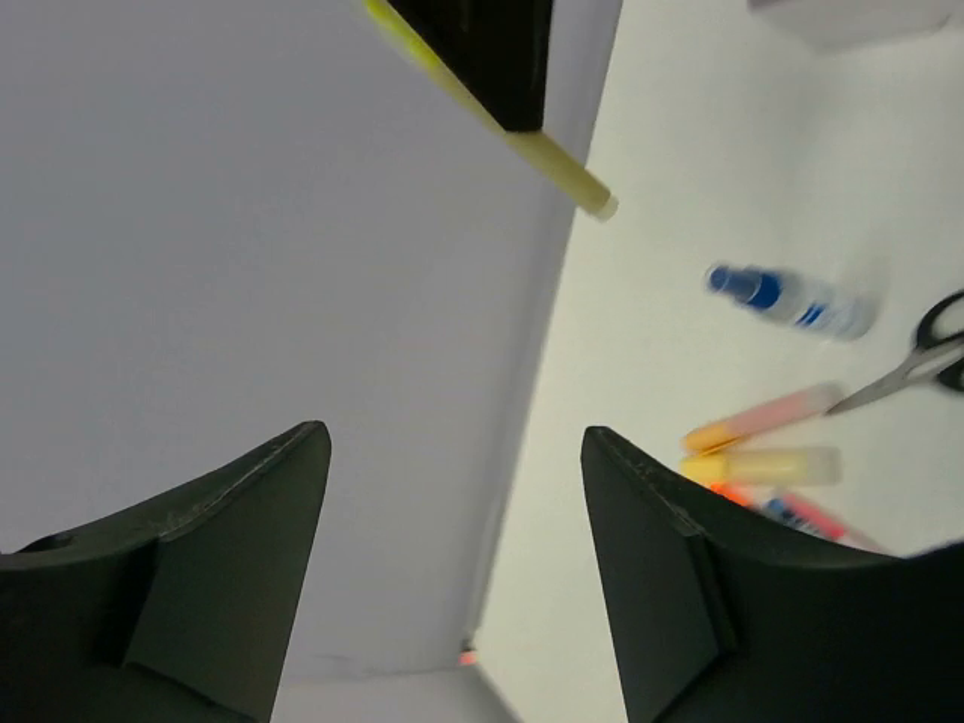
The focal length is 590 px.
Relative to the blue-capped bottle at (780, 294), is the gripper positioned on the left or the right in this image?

left

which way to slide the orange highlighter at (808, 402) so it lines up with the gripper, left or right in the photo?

left

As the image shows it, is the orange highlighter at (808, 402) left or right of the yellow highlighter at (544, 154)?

right

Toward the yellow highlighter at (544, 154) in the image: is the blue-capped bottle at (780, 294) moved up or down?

up

